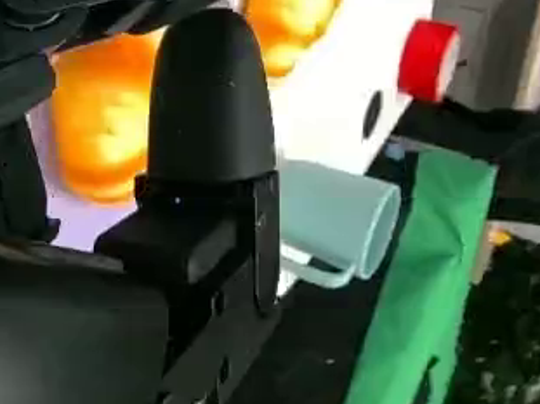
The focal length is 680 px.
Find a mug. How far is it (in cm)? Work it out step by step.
Position in the image: (337, 212)
Edge pixels: (316, 282), (343, 171)
Size in pixels = √((343 - 316)² + (282 - 171)²) = 114 px
True size ≈ 9.1 cm
Distance = focal length · true size / size in pixels = 680 · 9.1 / 114 = 54.3 cm
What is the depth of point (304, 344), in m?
0.956
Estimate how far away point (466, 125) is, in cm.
148.8
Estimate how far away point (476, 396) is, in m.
4.006
